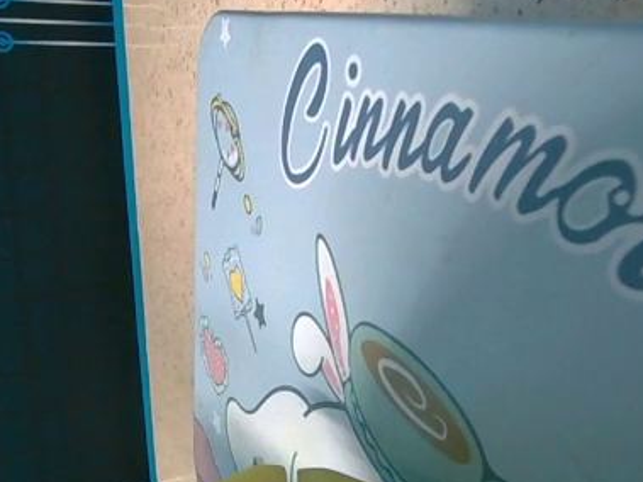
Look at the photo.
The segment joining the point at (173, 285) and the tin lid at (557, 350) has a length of 0.419 metres.
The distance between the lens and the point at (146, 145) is 0.501 metres.
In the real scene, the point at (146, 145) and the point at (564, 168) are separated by 0.469 metres, point to point.
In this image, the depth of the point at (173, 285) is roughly 0.465 metres.
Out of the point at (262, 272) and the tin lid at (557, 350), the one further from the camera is the point at (262, 272).
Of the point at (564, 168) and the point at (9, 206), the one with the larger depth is the point at (9, 206).
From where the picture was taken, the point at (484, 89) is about 0.072 metres away.
